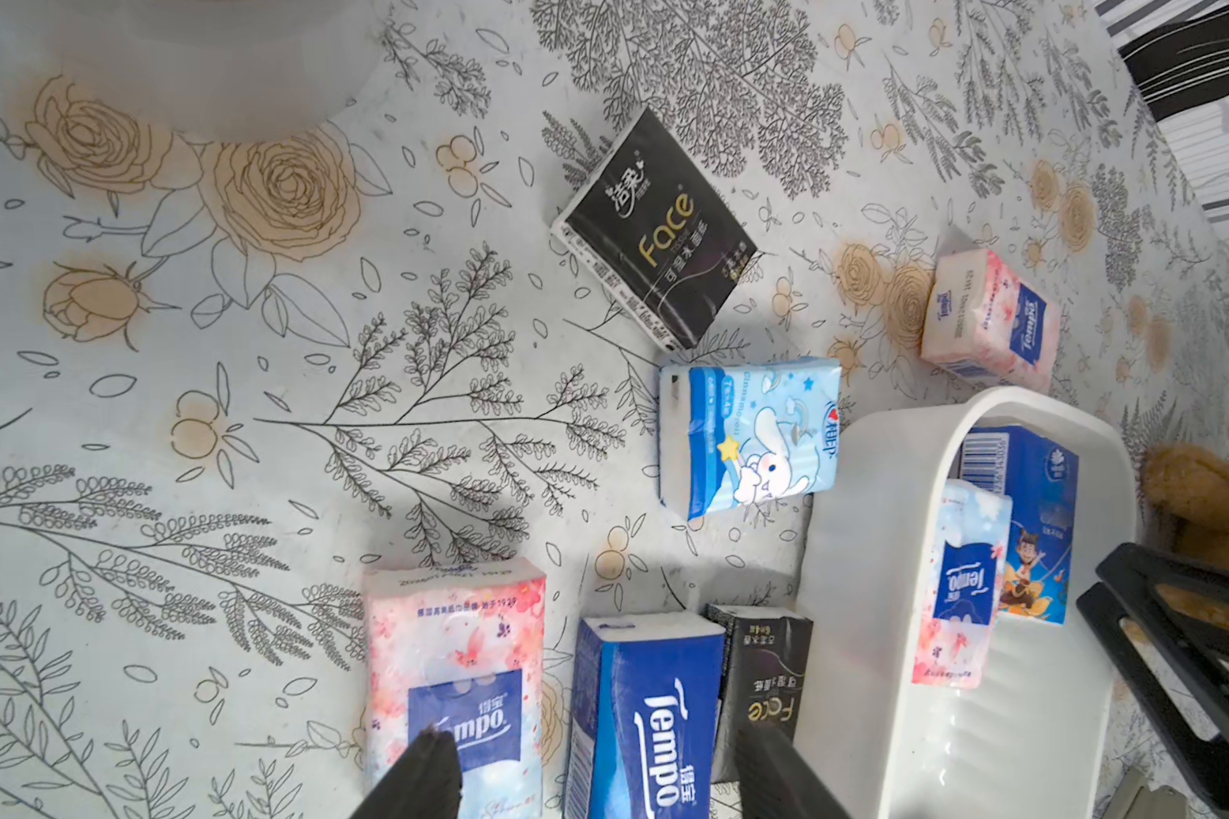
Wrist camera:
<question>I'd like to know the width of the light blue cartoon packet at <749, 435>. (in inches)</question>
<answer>1.9</answer>
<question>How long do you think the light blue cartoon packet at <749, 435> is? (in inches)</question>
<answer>2.9</answer>
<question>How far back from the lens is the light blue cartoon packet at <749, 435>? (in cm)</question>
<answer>19.6</answer>
